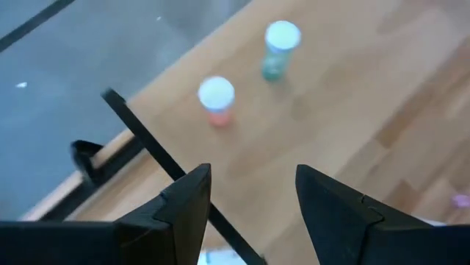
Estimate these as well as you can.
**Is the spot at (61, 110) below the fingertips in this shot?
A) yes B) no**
B) no

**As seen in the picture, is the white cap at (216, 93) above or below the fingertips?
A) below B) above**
B) above

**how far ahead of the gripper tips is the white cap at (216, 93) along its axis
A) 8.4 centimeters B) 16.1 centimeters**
A) 8.4 centimeters

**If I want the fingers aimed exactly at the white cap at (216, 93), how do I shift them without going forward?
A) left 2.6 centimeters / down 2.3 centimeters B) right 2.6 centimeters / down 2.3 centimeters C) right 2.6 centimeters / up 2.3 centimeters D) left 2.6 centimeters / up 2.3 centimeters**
D) left 2.6 centimeters / up 2.3 centimeters

